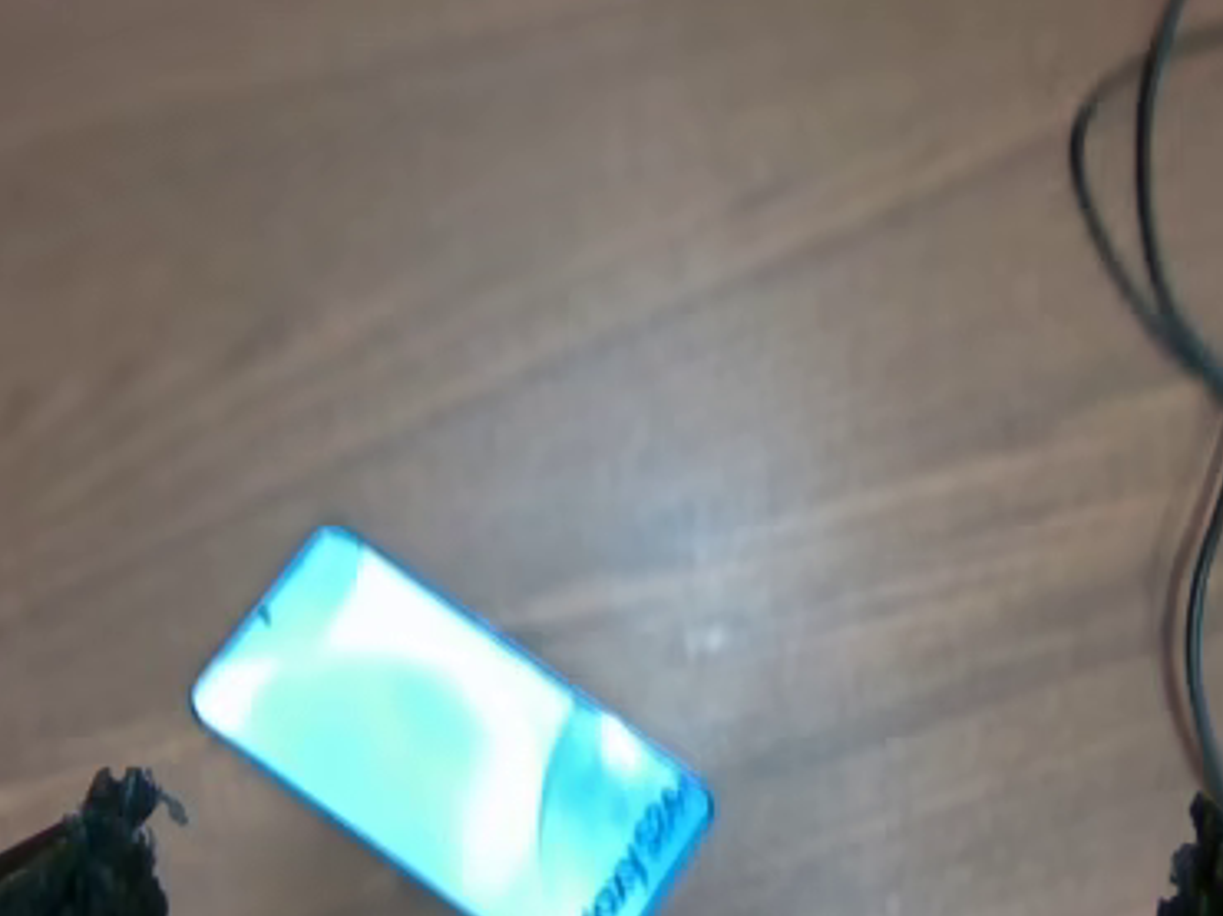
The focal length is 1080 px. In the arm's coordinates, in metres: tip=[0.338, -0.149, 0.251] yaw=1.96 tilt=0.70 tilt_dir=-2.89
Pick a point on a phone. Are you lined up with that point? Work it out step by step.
Phone: at (404, 719)
Going straight down, the gripper lands at: (578, 778)
Offset right in the image ≈ -0.055 m
Offset up in the image ≈ 0.018 m
Image right, in the arm's axes = (cos(yaw), sin(yaw)) = (cos(1.96), sin(1.96)) = (-0.379, 0.925)
Image up, in the arm's axes = (-sin(yaw), cos(yaw)) = (-0.925, -0.379)
Move = offset right × image right + offset up × image up = -0.055 × (-0.379, 0.925) + 0.018 × (-0.925, -0.379) = (0.004, -0.058) m
New position = tip + move = (0.338, -0.149) + (0.004, -0.058) = (0.342, -0.207) m
Length of the move = √(0.004² + (-0.058)²) = 0.058 m
Lined up (within 0.02 m)? 0.058 ≥ 0.02, so no
